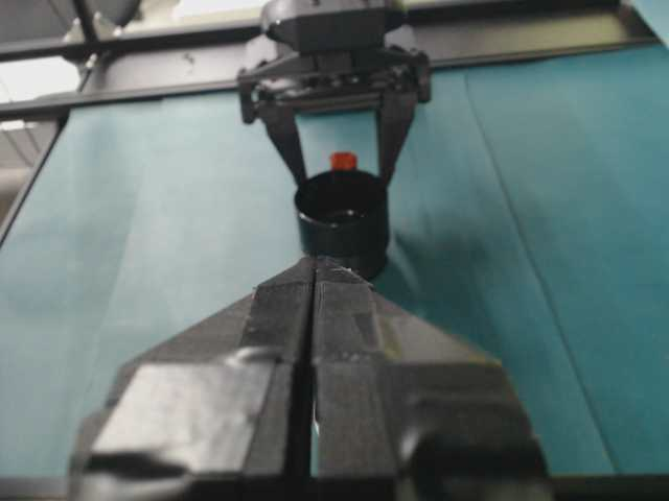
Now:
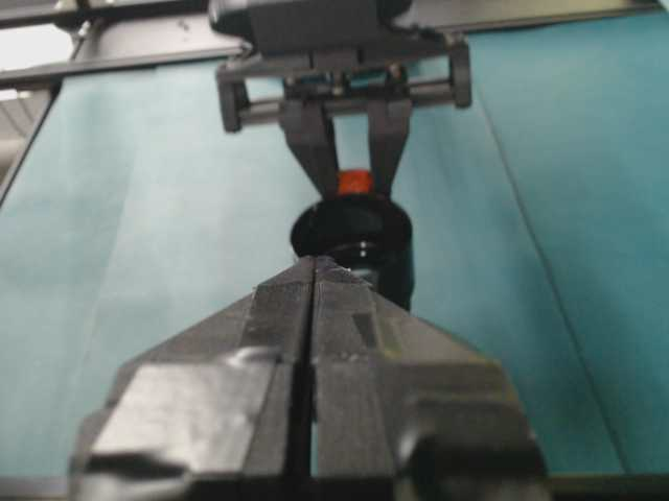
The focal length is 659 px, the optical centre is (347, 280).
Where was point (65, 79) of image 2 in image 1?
[72, 111]
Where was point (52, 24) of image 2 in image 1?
[60, 57]
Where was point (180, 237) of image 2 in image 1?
[183, 266]
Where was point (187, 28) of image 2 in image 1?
[192, 61]
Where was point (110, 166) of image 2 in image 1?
[115, 196]
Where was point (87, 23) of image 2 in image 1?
[94, 56]
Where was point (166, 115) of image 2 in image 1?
[171, 146]
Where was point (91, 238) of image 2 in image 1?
[96, 267]
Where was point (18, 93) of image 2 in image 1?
[25, 124]
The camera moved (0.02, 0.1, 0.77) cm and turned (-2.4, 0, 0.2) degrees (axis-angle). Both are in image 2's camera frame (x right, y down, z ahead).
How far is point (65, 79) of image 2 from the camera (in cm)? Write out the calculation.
Same point in image 1: (72, 111)
Lens distortion: small
Without the rotation = (72, 111) rotated by (2.4, 0, -0.2) degrees = (68, 82)
Parallax in x = 68 - 65 = 3 px, too small to triangulate
Depth by eye ≈ 77.6 cm
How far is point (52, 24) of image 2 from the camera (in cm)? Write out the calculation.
Same point in image 1: (60, 57)
Lens distortion: small
Without the rotation = (60, 57) rotated by (2.4, 0, -0.2) degrees = (55, 27)
Parallax in x = 55 - 52 = 3 px, too small to triangulate
Depth by eye ≈ 90.5 cm
